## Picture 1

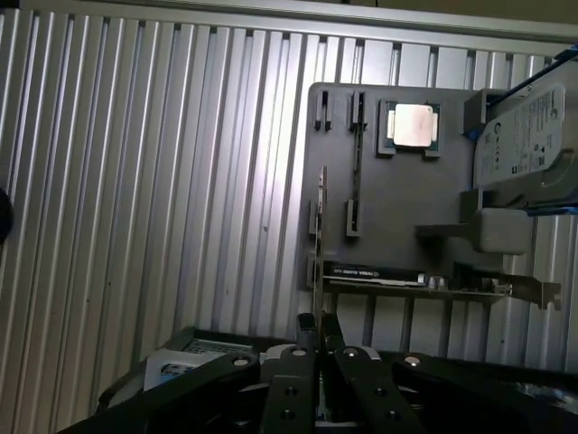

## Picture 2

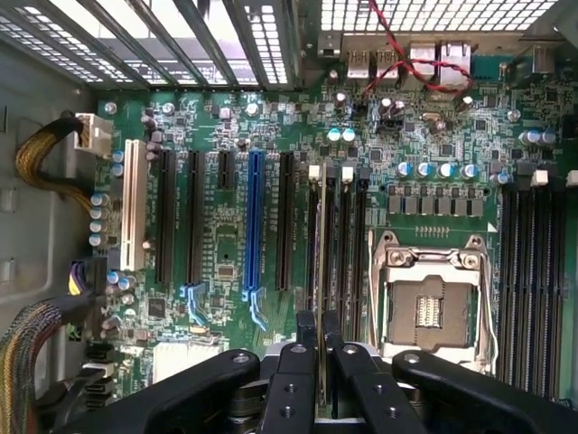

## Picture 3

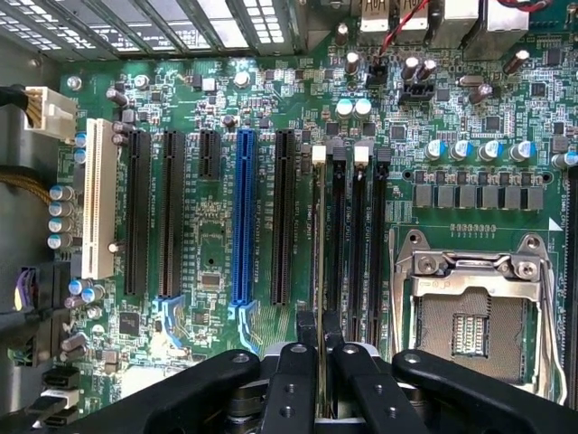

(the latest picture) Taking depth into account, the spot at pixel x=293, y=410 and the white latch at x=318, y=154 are 11.9 centimetres apart.
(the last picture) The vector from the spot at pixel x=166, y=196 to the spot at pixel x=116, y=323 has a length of 7.9 centimetres.
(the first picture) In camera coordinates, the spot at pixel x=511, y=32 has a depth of 37.2 centimetres.
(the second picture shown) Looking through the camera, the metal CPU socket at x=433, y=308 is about 22.8 centimetres away.
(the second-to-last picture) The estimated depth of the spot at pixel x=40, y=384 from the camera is 22.0 centimetres.
